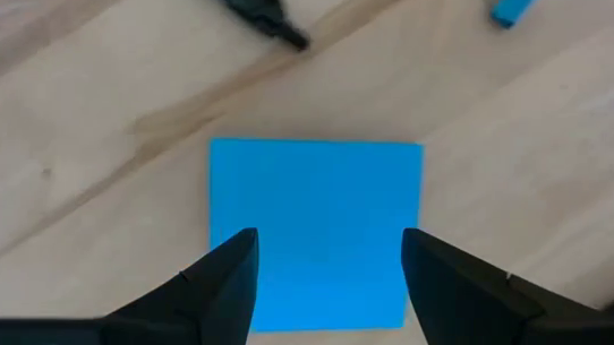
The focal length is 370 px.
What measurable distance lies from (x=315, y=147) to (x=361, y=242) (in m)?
0.040

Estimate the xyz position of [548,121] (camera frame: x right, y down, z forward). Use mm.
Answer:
(96, -20, 148)

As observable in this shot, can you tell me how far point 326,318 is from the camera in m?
0.143

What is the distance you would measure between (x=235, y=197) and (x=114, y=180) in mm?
42

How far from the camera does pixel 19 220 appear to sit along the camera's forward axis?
0.402 ft

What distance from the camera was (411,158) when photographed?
5.33 inches

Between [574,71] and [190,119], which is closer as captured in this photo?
[190,119]

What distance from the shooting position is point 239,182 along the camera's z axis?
0.128m

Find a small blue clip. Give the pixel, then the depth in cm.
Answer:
(513, 1), 13.2 cm

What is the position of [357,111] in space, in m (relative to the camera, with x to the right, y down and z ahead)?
(0.018, -0.022, 0.135)

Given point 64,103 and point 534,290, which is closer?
point 534,290

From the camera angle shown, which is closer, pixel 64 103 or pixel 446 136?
pixel 64 103

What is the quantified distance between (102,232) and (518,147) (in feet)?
0.532

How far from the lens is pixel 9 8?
0.364ft

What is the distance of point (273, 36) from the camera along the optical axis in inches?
4.84

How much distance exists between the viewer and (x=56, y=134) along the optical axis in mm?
120

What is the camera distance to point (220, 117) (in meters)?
0.127

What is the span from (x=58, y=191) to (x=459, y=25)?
0.154 m
